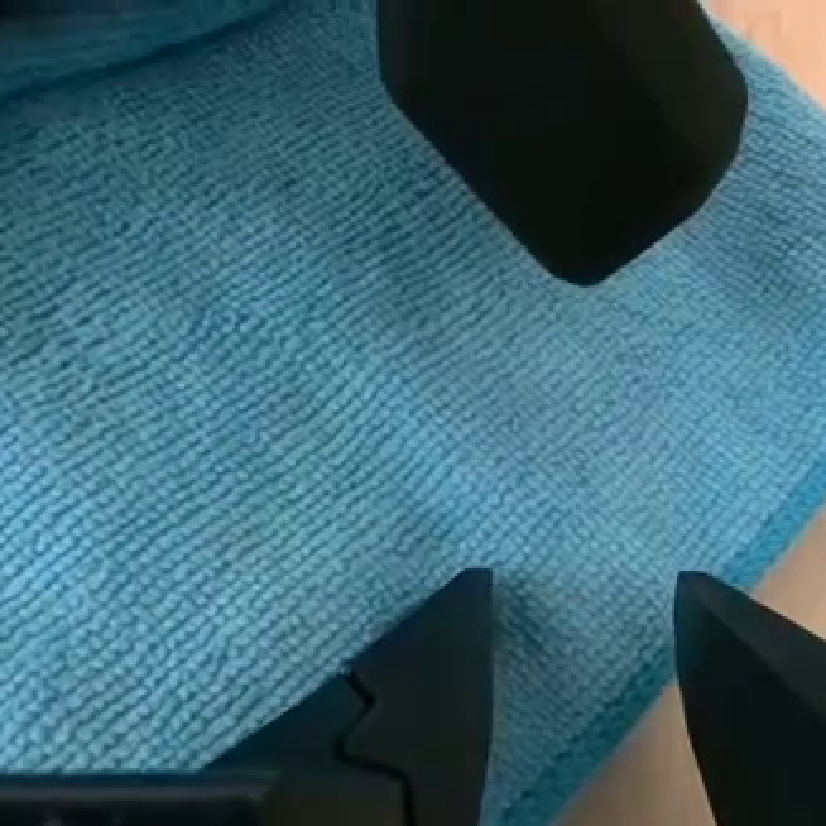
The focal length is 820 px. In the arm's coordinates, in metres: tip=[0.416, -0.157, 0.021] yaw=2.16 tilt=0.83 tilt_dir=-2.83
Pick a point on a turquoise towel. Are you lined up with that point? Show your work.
Turquoise towel: at (155, 380)
Where the gripper would land, going straight down: (580, 611)
Gap right in the image: about -0.060 m
Gap up in the image: about 0.028 m
Image right, in the arm's axes = (cos(yaw), sin(yaw)) = (cos(2.16), sin(2.16)) = (-0.556, 0.831)
Image up, in the arm's axes = (-sin(yaw), cos(yaw)) = (-0.831, -0.556)
Move = gap right * image right + gap up * image up = -0.060 * (-0.556, 0.831) + 0.028 * (-0.831, -0.556) = (0.010, -0.065) m
New position = tip + move = (0.416, -0.157) + (0.010, -0.065) = (0.426, -0.222) m
Distance to move = sqrt(0.010^2 + (-0.065)^2) = 0.066 m
Lined up (within 0.02 m)? 0.066 >= 0.02, so no
